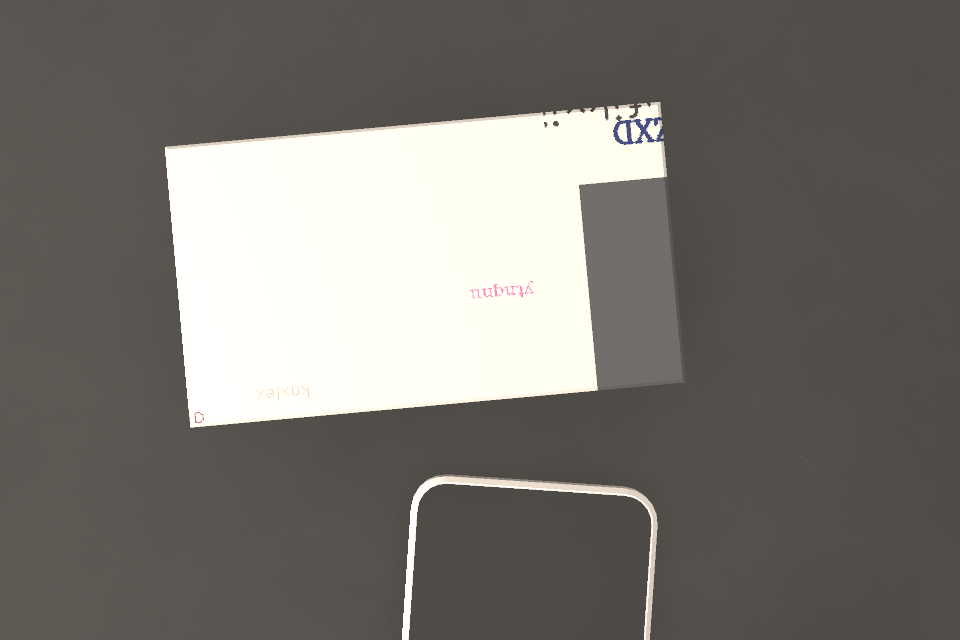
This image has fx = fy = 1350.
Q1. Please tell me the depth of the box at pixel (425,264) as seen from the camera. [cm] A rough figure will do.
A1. 32 cm

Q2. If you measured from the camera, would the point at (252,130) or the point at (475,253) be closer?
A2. The point at (475,253)

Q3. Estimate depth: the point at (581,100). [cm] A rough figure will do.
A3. 40 cm

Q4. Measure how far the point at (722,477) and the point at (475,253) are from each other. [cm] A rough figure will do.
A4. 12 cm

